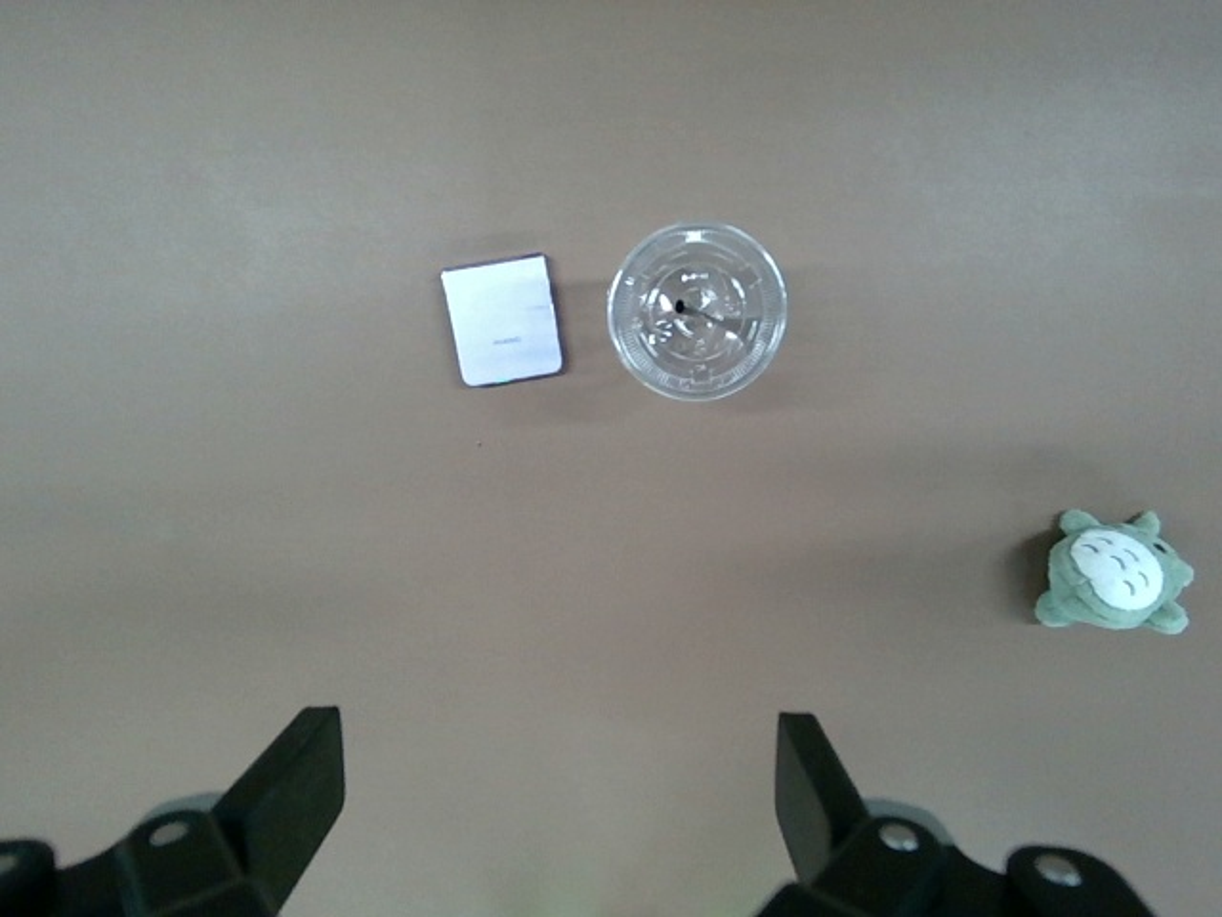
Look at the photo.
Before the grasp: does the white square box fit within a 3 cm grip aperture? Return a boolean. False
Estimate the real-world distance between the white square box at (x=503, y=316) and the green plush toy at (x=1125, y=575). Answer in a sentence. The distance separating the white square box at (x=503, y=316) and the green plush toy at (x=1125, y=575) is roughly 48.5 cm.
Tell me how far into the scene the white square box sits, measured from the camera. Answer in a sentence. The white square box is at a depth of 53.6 cm.
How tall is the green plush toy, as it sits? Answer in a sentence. In this pose, the height of the green plush toy is 6.9 cm.
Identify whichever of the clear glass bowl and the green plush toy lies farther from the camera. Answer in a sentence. Of the clear glass bowl and the green plush toy, the more distant from the viewpoint is the green plush toy.
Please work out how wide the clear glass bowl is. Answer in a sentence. The breadth of the clear glass bowl is about 9.9 cm.
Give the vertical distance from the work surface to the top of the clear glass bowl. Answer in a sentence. The top of the clear glass bowl is 14.3 cm above the work surface.
